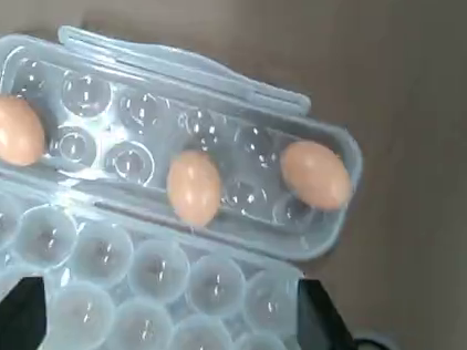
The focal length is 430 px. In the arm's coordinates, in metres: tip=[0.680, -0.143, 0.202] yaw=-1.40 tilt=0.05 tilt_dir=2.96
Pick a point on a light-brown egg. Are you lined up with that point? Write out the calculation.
Light-brown egg: pixel (193, 175)
Going straight down, the gripper lands at: (193, 174)
Offset right in the picture ≈ 0.000 m
Offset up in the picture ≈ -0.001 m
Picture right, in the arm's axes = (cos(yaw), sin(yaw)) = (cos(-1.40), sin(-1.40)) = (0.170, -0.985)
Picture up, in the arm's axes = (-sin(yaw), cos(yaw)) = (0.985, 0.170)
Move = offset right × picture right + offset up × picture up = 0.000 × (0.170, -0.985) + (-0.001) × (0.985, 0.170) = (-0.001, 0.000) m
Goal = tip + move = (0.680, -0.143) + (-0.001, 0.000) = (0.679, -0.143) m
Length of the move = √((-0.001)² + 0.000²) = 0.001 m
Lined up (within 0.02 m)? 0.001 < 0.02, so yes
